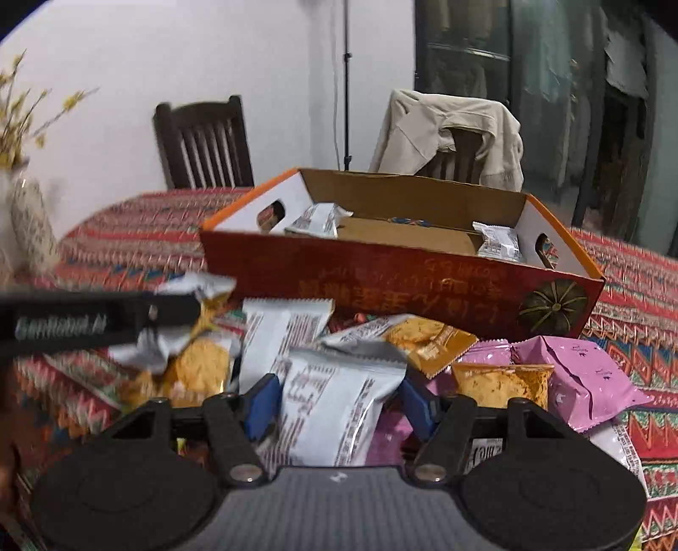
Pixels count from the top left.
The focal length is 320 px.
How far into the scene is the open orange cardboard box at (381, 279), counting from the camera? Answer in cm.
Approx. 22.3 centimetres.
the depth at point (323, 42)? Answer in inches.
Approx. 51.1 inches.
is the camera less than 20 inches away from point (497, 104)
No.
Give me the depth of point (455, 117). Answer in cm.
Approx. 91.0 centimetres.
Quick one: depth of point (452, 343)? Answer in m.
Approx. 0.180 metres.
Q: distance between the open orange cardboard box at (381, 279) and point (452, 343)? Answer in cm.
Approx. 7.1 centimetres.
